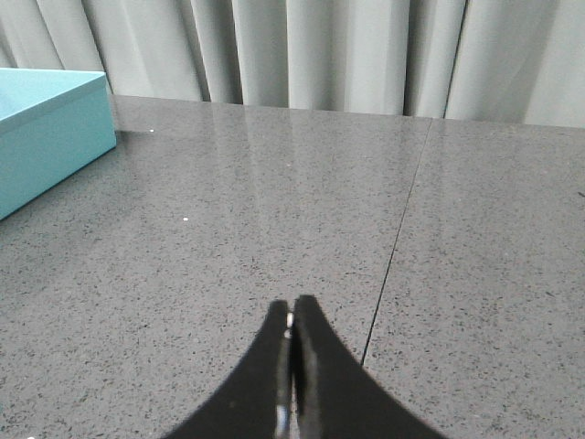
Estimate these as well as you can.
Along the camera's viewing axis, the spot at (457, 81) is 63.5 cm out.
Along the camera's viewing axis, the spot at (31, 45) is 85.4 cm out.
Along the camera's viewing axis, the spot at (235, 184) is 53.2 cm out.
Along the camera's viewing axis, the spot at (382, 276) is 38.1 cm out.
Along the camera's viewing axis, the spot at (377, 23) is 62.2 cm out.
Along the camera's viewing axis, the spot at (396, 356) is 31.2 cm out.
